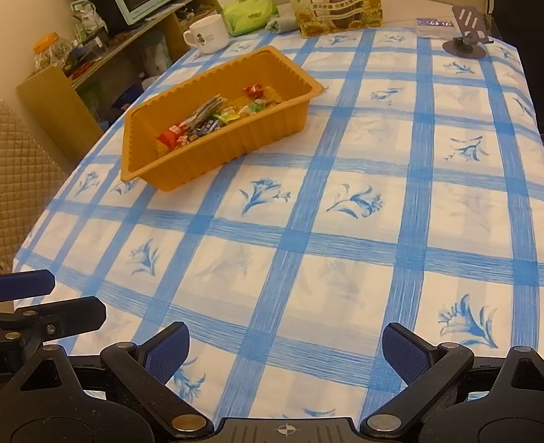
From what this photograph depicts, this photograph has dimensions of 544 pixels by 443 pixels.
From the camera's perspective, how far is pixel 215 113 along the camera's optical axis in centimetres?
50.1

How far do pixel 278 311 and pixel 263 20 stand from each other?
0.763 metres

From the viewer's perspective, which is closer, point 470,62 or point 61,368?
point 61,368

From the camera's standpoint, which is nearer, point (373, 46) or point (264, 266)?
point (264, 266)

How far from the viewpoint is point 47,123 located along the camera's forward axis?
108.7 centimetres

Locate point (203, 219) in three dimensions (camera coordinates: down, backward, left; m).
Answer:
(-0.003, -0.392, 0.082)

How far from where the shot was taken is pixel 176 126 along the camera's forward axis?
0.494 meters

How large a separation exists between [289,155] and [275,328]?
0.225 meters

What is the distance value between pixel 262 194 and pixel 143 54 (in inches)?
54.30

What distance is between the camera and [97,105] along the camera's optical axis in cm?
132.0

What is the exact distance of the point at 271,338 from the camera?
0.280 m

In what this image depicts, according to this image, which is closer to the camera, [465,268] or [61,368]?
[61,368]

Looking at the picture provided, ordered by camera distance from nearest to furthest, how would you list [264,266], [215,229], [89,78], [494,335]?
[494,335], [264,266], [215,229], [89,78]

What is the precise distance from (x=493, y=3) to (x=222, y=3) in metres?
0.802

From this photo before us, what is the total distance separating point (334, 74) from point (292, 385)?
480 millimetres

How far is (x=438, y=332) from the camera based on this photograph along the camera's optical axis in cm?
24.0

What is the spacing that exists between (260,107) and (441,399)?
467 mm

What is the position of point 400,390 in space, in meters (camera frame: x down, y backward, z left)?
(0.130, -0.222, -0.100)

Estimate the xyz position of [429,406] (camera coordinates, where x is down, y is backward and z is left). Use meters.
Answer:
(0.038, -0.056, -0.033)

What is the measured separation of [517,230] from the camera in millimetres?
269

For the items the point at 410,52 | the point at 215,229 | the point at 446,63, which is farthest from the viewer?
the point at 410,52

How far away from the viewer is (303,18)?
24.36 inches

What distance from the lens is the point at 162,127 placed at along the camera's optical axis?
21.15 inches
